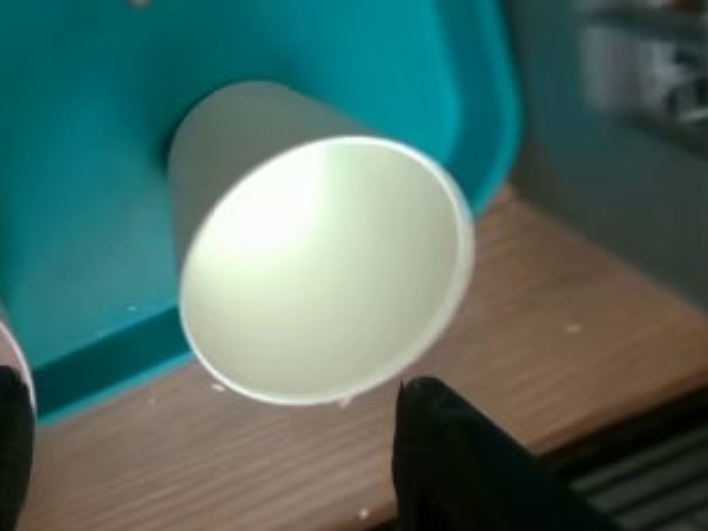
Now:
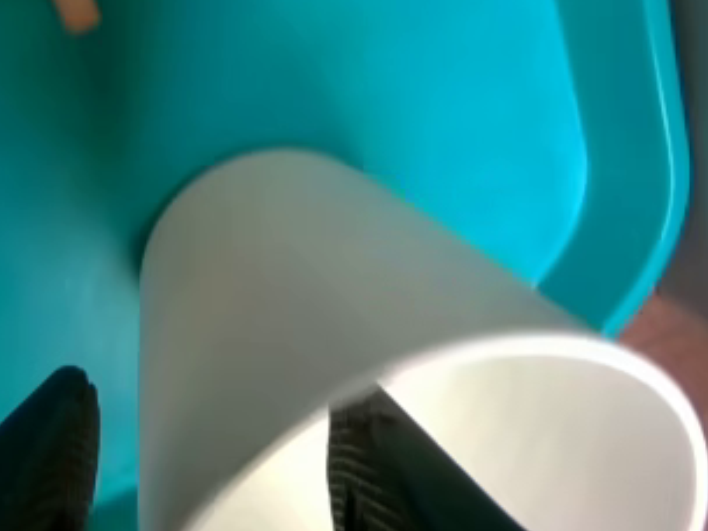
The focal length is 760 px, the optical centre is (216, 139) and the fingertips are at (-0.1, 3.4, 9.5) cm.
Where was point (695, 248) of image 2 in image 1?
[532, 158]
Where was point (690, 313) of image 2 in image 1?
[542, 212]
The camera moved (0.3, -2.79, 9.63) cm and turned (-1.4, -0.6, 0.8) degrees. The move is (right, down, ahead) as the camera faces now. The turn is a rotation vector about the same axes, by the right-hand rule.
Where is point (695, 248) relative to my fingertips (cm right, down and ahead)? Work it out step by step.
Same point in image 1: (532, 158)
Lens distortion: small
Corrected for the turn = (532, 158) rotated by (1.4, 0.6, -0.8) degrees = (541, 135)
Disparity in x = 541 - 695 = -154 px
Pixels from centre = 541 - 216 = 325 px
Depth = (focal length * move right - pixels from centre * move ahead) / disparity = (760 * 0.3 - 325 * 9.63) / (-154) = (228 - 3129.75) / (-154) = -2901.75 / (-154) = 18.8 cm
Right of the camera ≈ 12.0 cm
Down from the camera ≈ 2.7 cm
Offset = (right, down, depth) - fingertips = (12.0, 2.7, 18.8) - (-0.1, 3.4, 9.5) = (12.1, -0.7, 9.3) cm
Would closing now pinch that exact spot? no
